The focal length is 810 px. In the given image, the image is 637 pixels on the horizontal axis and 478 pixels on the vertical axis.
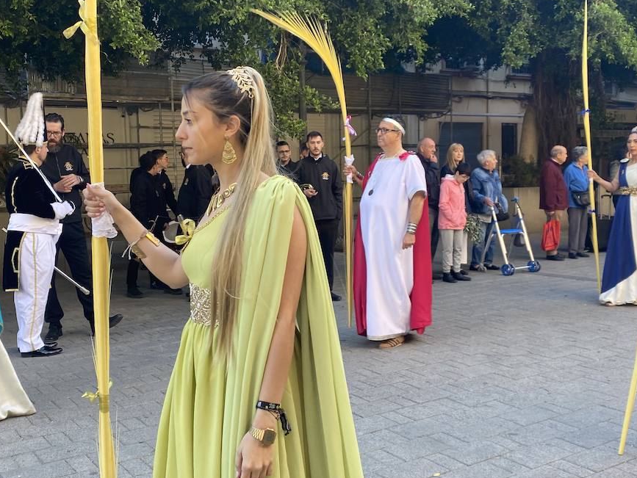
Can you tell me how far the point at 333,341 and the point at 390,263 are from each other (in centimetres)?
507

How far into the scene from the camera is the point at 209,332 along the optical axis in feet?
7.53

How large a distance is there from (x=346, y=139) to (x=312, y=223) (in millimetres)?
5348

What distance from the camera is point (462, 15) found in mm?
13597

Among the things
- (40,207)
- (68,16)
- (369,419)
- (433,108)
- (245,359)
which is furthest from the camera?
(433,108)

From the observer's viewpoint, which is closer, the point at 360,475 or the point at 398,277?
the point at 360,475

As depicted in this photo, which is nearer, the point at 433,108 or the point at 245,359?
the point at 245,359

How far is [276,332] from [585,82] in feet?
13.9

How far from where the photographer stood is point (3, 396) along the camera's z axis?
5.38 meters

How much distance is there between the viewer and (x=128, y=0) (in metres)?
8.20

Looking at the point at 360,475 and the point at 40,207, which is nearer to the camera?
the point at 360,475

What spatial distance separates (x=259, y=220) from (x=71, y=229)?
616cm

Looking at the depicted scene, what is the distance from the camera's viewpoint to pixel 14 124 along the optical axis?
13660 millimetres

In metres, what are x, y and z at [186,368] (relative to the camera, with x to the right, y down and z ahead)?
(-0.38, 0.37, 2.35)

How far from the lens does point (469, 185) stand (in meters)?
12.4

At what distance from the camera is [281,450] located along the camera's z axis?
2.16 m

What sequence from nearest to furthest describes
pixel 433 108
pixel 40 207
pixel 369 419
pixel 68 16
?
1. pixel 369 419
2. pixel 40 207
3. pixel 68 16
4. pixel 433 108

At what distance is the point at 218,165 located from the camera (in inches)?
91.7

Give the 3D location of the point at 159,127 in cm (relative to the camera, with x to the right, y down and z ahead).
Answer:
(-302, -212, 1534)

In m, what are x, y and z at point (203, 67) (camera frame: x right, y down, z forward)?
(-2.13, -3.18, 14.96)

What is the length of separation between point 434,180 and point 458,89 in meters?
10.3

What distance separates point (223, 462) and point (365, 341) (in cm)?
543

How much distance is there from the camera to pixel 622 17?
12.9 m
